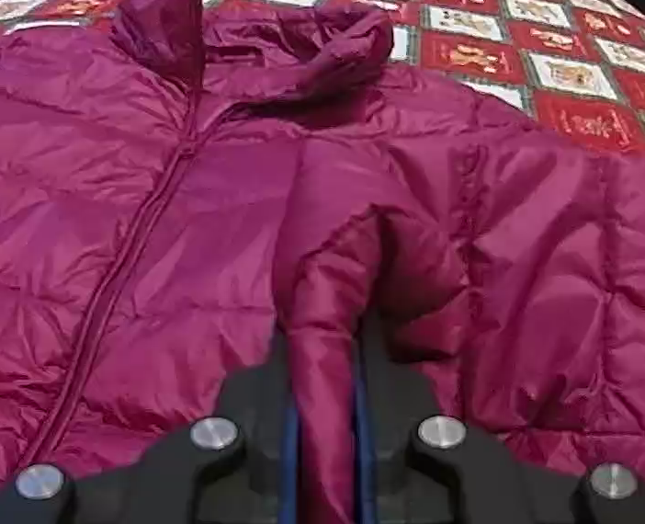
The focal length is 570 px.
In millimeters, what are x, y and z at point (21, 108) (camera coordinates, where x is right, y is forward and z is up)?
(-176, 286, 85)

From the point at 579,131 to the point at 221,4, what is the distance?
0.350 meters

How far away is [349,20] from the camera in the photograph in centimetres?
35.9

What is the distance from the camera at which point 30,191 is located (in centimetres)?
24.7

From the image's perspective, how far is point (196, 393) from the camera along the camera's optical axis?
0.584 ft

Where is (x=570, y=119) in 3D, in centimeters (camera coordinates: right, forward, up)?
(19.3, 39.7, 10.6)

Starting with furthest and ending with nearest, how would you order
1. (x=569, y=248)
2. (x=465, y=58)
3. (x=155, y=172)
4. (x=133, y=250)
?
(x=465, y=58), (x=155, y=172), (x=133, y=250), (x=569, y=248)

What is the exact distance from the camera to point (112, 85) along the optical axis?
0.320 meters

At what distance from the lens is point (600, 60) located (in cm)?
50.0

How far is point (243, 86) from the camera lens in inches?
13.83

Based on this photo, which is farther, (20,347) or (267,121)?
(267,121)

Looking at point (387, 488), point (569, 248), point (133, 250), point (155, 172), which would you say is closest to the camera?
point (387, 488)

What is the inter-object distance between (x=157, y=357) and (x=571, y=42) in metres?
0.537

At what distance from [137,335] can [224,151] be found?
0.133m

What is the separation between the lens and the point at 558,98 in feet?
1.375

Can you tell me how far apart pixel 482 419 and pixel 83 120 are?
0.863 ft

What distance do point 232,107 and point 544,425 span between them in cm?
25.6

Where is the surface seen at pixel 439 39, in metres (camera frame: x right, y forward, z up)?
(0.111, 0.491, 0.207)

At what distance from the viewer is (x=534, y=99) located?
416mm

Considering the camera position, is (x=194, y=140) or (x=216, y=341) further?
(x=194, y=140)

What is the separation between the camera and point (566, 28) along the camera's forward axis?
0.564 m

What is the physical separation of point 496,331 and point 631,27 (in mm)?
659

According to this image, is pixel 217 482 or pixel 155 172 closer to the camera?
pixel 217 482
